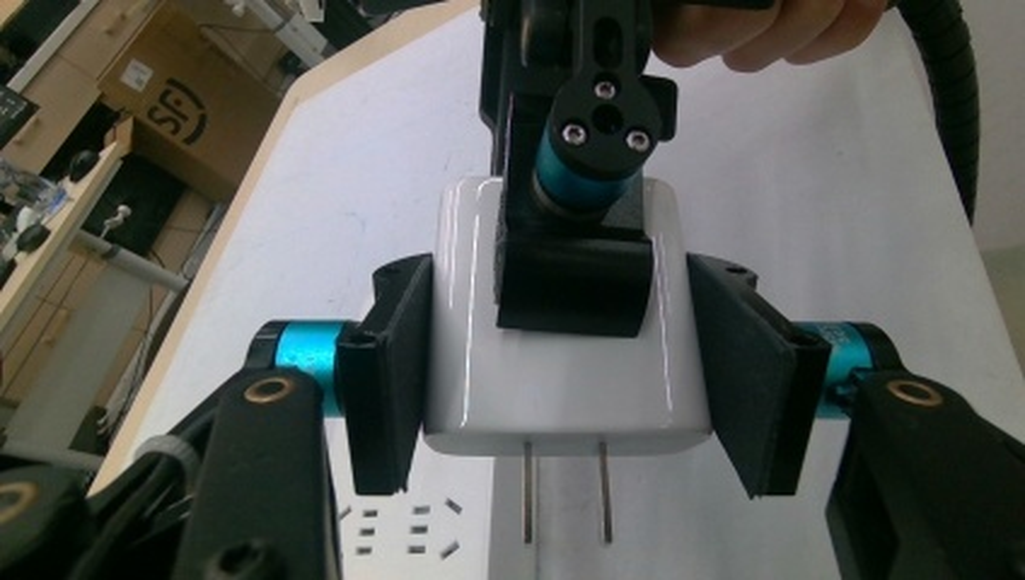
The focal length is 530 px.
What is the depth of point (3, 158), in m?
1.256
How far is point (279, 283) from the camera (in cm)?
38.9
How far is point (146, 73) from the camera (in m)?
2.119
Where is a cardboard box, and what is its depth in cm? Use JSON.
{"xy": [201, 107], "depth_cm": 228.8}
